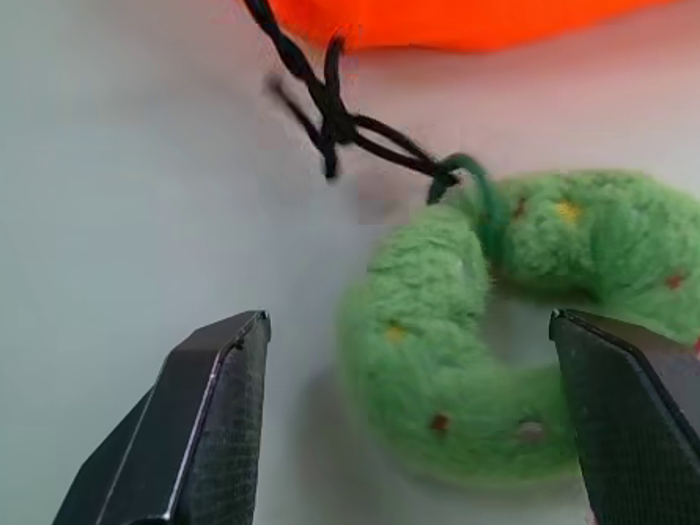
Of the surface at column 255, row 473 and the surface at column 570, row 264, the one sitting further away is the surface at column 570, row 264.
The 3D distance between the surface at column 447, row 57 and the surface at column 255, row 473 comes to 11.3 centimeters.
Relative to the camera, the surface at column 338, row 382 sits at a depth of 11.1 centimeters.
From the lens, the surface at column 445, row 362 is about 9.7 centimeters away.
The surface at column 464, row 190 lies at roughly 12.2 centimeters from the camera.
Between the surface at column 445, row 362 and the surface at column 570, row 264, the distance is 3.5 centimeters.
Depth-wise, of the surface at column 447, row 57 and the surface at column 345, row 293, the nearer is the surface at column 345, row 293.
